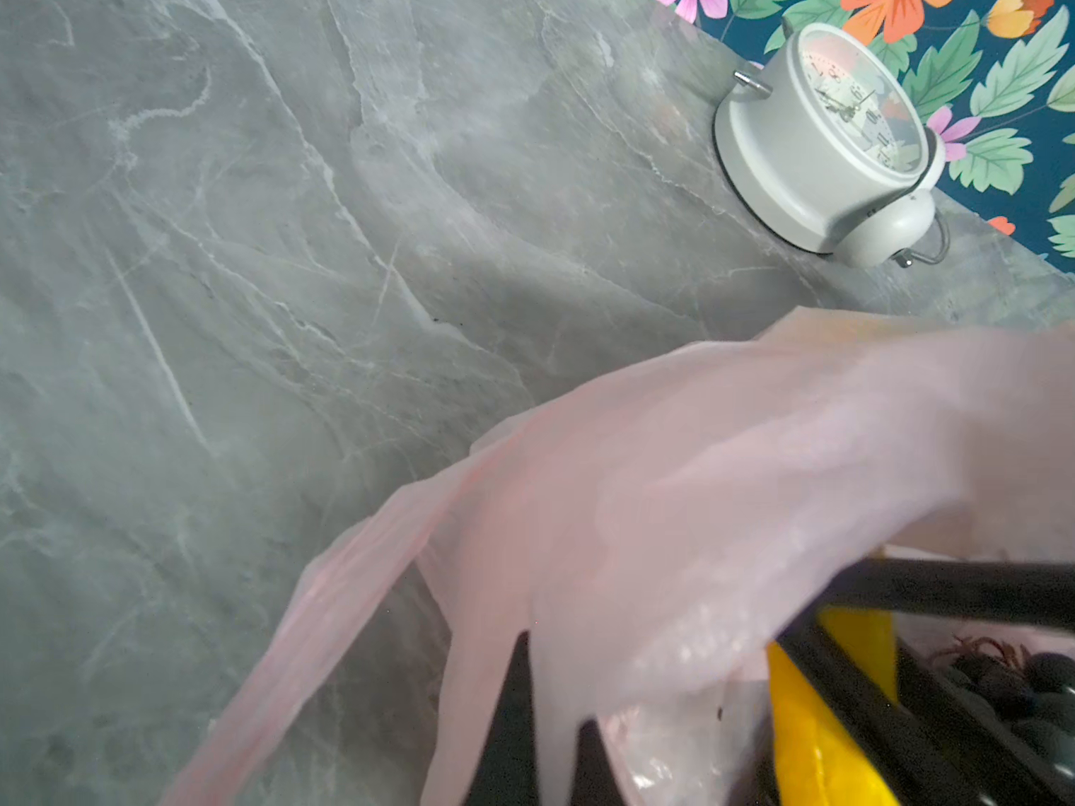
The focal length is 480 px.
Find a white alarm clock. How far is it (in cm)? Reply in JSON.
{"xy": [831, 156], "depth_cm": 24.4}
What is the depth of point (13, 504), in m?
0.116
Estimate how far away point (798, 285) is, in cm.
27.4
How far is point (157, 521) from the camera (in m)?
0.126
